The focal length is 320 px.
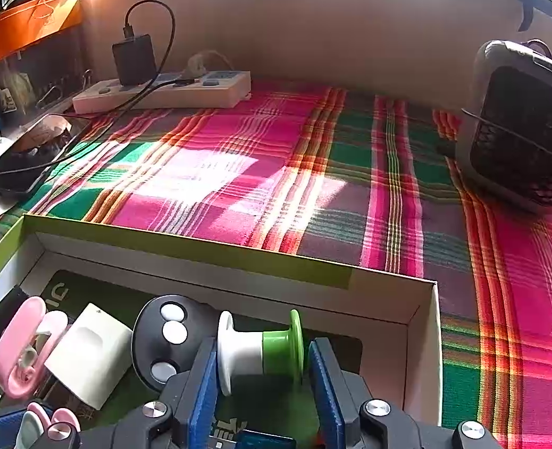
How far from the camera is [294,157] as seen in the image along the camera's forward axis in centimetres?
26.7

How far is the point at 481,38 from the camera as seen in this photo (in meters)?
0.297

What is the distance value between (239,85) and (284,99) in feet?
0.186

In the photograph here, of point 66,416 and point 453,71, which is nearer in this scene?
point 66,416

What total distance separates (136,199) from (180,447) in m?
0.194

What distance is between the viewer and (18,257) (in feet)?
0.532

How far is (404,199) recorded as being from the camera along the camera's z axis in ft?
0.748

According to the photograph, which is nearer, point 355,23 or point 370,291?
point 370,291

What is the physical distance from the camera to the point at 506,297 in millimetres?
161

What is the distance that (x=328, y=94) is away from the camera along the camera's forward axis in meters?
0.387

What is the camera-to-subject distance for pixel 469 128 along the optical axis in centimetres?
22.8

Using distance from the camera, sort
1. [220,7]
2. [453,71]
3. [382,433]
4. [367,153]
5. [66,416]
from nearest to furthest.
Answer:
1. [382,433]
2. [66,416]
3. [367,153]
4. [453,71]
5. [220,7]

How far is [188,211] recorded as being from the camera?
0.697ft

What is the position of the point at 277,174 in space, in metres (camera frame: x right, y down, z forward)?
(0.002, -0.038, 0.246)

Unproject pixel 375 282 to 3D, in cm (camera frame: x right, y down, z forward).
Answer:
(4.3, 2.4, 13.2)

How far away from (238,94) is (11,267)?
300 mm

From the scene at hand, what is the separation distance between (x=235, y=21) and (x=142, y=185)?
0.315 m
